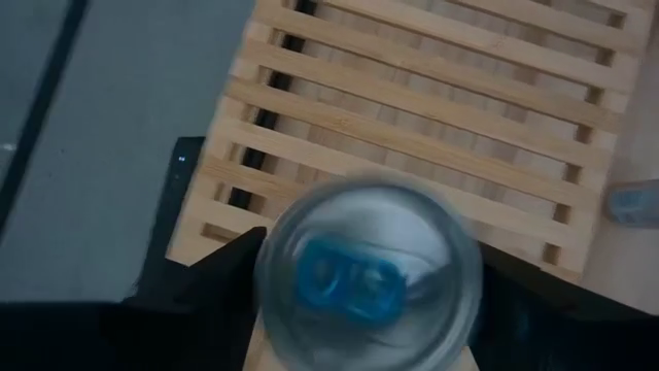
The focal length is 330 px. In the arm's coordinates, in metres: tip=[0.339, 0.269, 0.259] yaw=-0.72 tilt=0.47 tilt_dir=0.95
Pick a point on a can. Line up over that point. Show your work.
Can: pixel (369, 269)
Spot straight below the gripper: (362, 246)
Gap right in the picture ≈ 0.000 m
Gap up in the picture ≈ -0.003 m
Picture right, in the arm's axes = (cos(yaw), sin(yaw)) = (cos(-0.72), sin(-0.72)) = (0.752, -0.659)
Picture up, in the arm's axes = (-sin(yaw), cos(yaw)) = (0.659, 0.752)
Move = gap right × picture right + gap up × picture up = 0.000 × (0.752, -0.659) + (-0.003) × (0.659, 0.752) = (-0.002, -0.002) m
Target = tip + move = (0.339, 0.269) + (-0.002, -0.002) = (0.337, 0.267) m
Distance to move = √((-0.002)² + (-0.002)²) = 0.003 m
Lined up before the move (within 0.02 m)? 0.003 < 0.02, so yes
